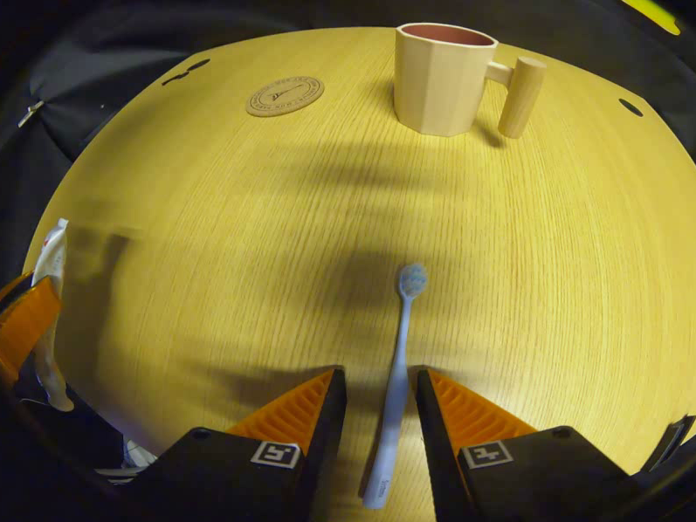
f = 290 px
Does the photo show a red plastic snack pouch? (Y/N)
N
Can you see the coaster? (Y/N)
Y
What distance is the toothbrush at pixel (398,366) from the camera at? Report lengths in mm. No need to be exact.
142 mm
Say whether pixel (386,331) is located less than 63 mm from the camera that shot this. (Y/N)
N
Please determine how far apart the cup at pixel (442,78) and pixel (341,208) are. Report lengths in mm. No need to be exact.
131 mm
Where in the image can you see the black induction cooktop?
No black induction cooktop in view
